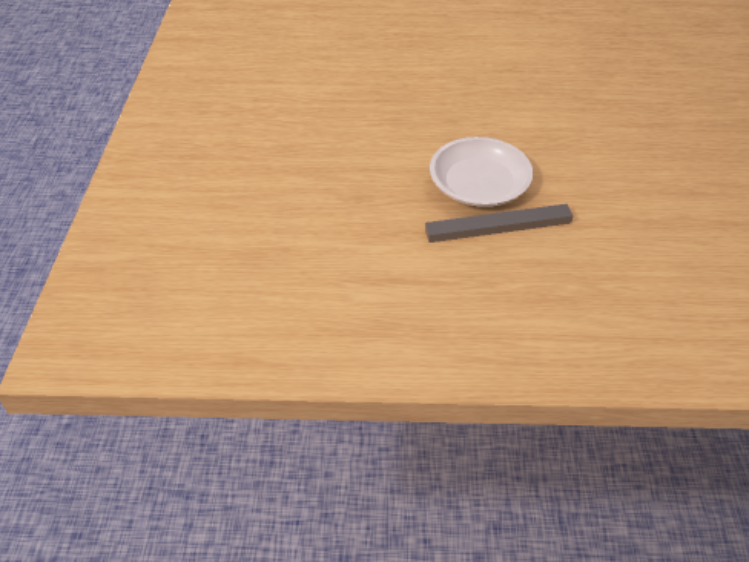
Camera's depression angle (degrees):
49
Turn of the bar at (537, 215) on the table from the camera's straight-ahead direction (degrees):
81
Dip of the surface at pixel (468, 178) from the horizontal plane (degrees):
0
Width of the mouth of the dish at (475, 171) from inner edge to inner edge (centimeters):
9
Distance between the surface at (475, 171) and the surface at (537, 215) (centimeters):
9
